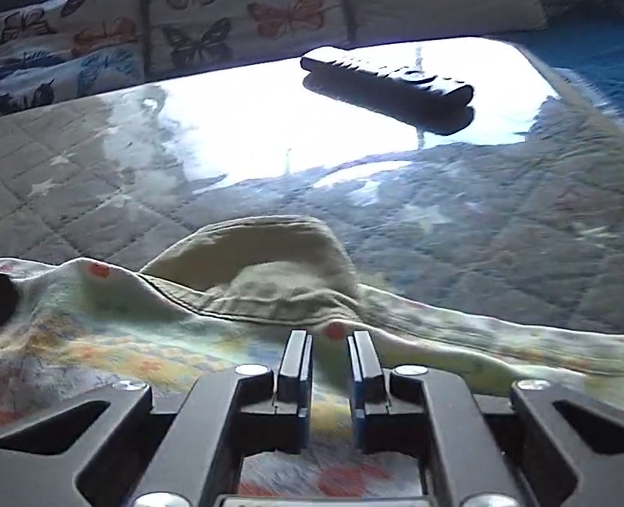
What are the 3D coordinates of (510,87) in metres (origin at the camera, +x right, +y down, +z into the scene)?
(0.158, -0.131, 0.415)

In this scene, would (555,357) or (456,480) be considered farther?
(555,357)

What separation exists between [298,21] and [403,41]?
32.3 centimetres

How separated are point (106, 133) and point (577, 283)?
14.91 inches

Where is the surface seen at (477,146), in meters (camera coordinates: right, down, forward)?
(0.107, -0.068, 0.346)

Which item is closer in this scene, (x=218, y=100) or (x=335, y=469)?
(x=335, y=469)

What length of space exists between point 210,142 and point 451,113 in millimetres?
177

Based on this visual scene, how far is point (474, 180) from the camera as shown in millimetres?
317

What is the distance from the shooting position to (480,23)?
1.544 m

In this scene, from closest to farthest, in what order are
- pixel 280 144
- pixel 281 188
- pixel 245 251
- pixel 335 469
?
1. pixel 335 469
2. pixel 245 251
3. pixel 281 188
4. pixel 280 144

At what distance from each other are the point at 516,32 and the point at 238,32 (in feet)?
2.768

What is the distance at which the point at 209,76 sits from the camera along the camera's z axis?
520 mm

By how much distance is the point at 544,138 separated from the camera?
34.6 cm

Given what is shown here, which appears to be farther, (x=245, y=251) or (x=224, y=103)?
(x=224, y=103)

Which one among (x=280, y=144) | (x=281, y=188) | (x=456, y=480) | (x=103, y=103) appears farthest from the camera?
(x=103, y=103)

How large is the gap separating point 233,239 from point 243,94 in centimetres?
25.1

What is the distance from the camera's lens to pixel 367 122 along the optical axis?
1.291 ft

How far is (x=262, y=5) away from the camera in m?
1.561

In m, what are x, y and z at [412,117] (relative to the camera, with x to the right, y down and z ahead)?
(0.073, -0.098, 0.394)

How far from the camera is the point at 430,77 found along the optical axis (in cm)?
39.9

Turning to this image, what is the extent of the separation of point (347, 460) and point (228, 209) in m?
0.194

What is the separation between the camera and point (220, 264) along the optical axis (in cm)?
25.3

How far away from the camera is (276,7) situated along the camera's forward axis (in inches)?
61.60
